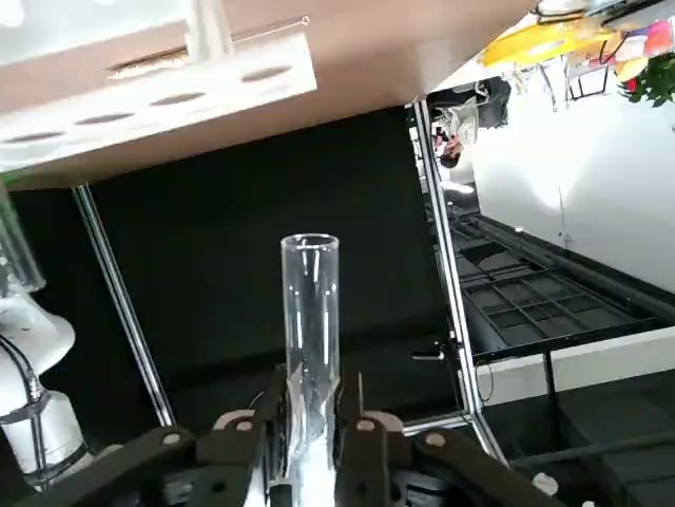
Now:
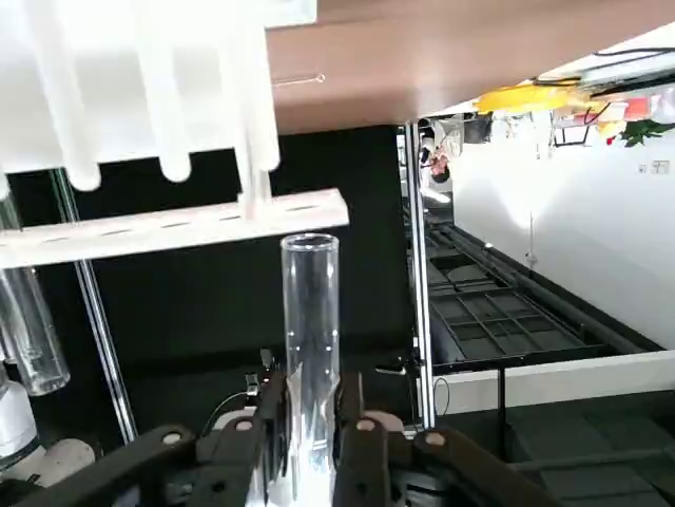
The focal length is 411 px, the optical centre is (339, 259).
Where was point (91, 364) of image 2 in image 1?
[135, 378]
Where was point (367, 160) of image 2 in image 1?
[379, 144]
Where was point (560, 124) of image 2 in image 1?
[575, 71]
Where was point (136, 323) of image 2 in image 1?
[171, 334]
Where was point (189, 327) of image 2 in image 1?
[222, 333]
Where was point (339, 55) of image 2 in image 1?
out of view
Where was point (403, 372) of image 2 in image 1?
[441, 356]
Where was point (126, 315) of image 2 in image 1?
[160, 327]
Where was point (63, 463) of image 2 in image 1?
hidden
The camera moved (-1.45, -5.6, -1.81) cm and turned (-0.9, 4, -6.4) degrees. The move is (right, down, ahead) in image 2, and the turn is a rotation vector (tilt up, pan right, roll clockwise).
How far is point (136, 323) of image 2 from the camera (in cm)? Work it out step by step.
Same point in image 1: (171, 334)
Lens distortion: small
Without the rotation = (171, 334) rotated by (0.9, -4, 6.4) degrees = (130, 308)
Parallax in y = 308 - 323 = -15 px
Pixels from centre = 308 - 259 = 49 px
Depth = (focal length * move down - pixels from centre * move ahead) / parallax = (411 * (-5.6) - 49 * (-1.81)) / (-15) = (-2301.6 - (-88.69)) / (-15) = -2212.91 / (-15) = 147.5 cm
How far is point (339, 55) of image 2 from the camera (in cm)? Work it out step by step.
Same point in image 1: out of view, so can't triangulate
Depth: about 30.7 cm
